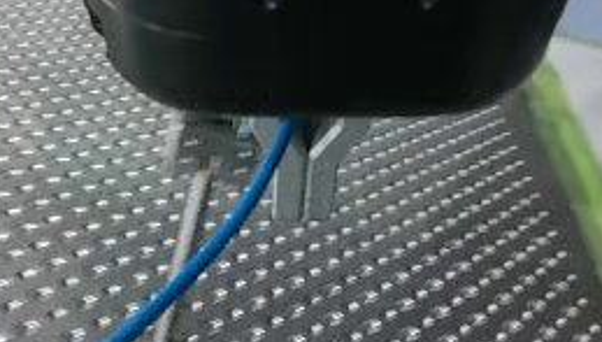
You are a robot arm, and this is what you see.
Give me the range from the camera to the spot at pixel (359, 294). 37.4 centimetres
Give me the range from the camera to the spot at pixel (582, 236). 47.6 centimetres
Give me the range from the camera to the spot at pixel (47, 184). 37.7 centimetres
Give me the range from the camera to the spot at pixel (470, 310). 38.7 centimetres
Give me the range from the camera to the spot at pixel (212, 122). 23.2 centimetres
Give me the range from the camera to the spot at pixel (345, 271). 38.5 centimetres
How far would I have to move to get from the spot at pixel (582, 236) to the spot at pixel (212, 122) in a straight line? 32.8 centimetres
